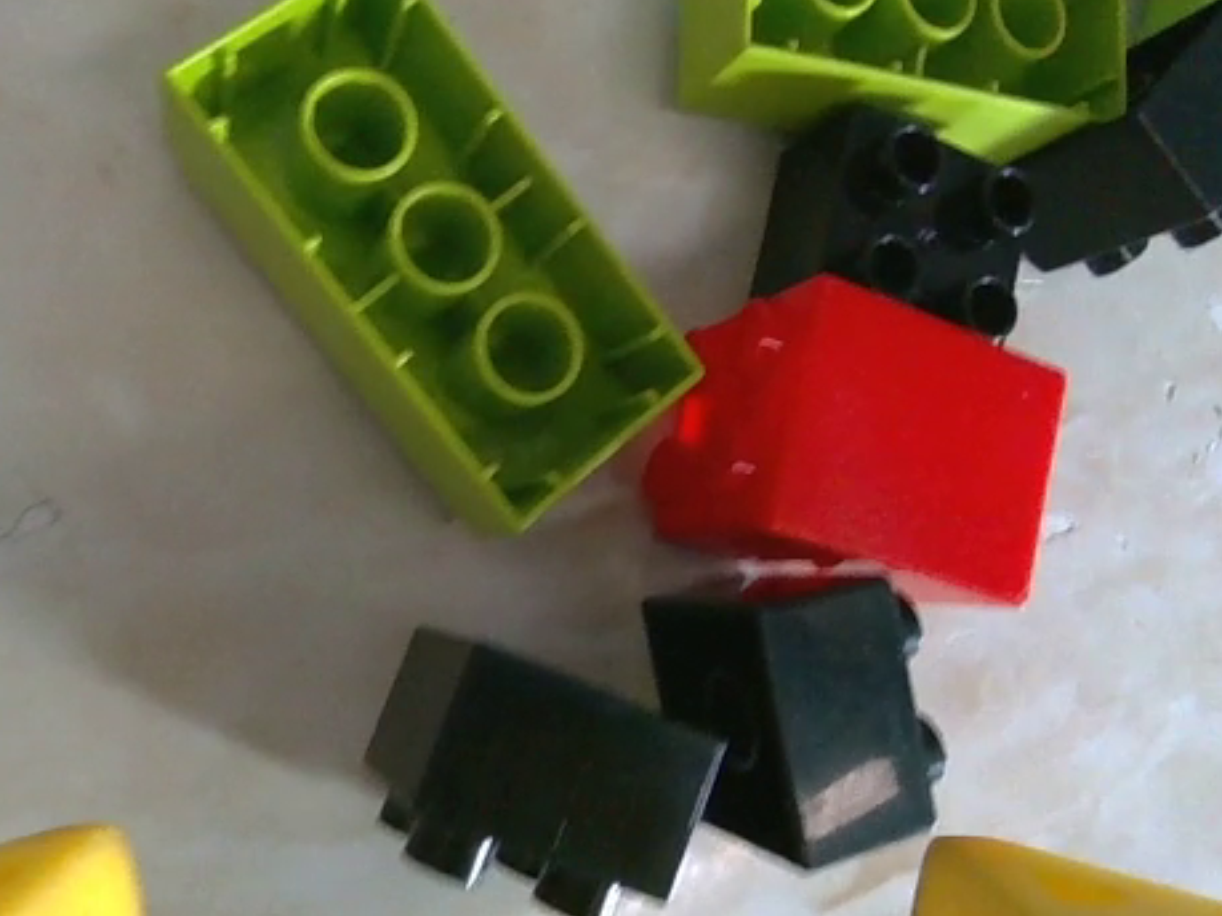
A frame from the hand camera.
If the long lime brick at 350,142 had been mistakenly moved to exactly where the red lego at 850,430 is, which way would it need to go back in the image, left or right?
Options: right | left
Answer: left
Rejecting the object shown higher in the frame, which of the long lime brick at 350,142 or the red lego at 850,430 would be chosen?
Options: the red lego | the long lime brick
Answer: the red lego
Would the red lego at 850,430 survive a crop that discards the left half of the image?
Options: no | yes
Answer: yes
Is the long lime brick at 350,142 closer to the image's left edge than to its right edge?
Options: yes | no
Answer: yes
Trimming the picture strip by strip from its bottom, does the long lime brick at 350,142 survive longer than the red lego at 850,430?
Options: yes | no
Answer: yes
